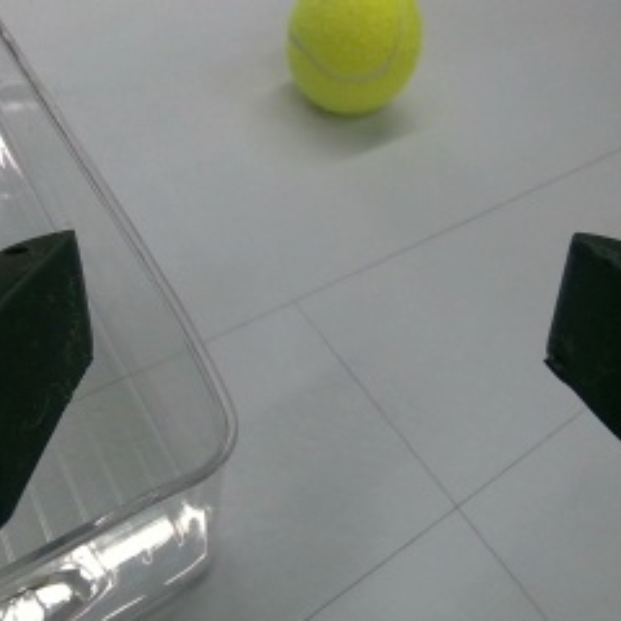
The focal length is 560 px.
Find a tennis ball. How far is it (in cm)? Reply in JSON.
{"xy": [355, 37], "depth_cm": 24.8}
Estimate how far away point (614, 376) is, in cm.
8.5
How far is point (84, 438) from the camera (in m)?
0.17
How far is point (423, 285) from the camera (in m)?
0.23
